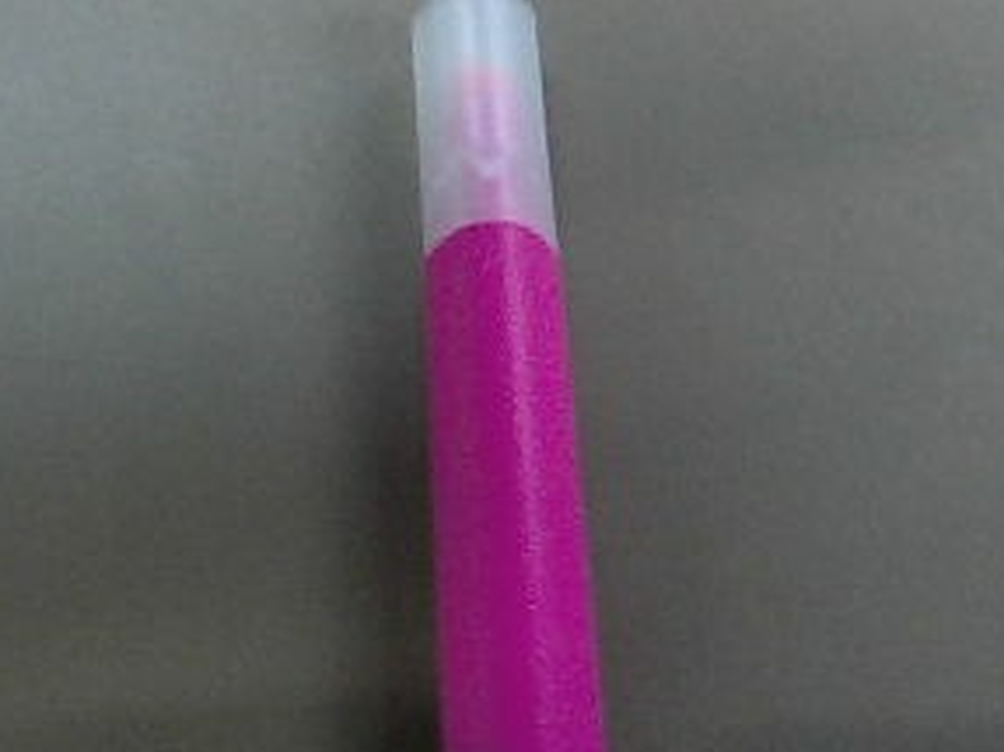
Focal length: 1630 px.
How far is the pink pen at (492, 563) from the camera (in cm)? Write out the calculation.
Physical span ~ 1.5 cm
Edge pixels: (437, 567), (587, 557)
Span in the image = sqrt((587 - 437)**2 + (567 - 557)**2) = 150 px
Depth = focal length * physical span / span in the image = 1630 * 1.5 / 150 = 16.3 cm
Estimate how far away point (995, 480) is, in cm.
18.0
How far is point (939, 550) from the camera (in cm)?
17.6
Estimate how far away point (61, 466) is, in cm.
18.2
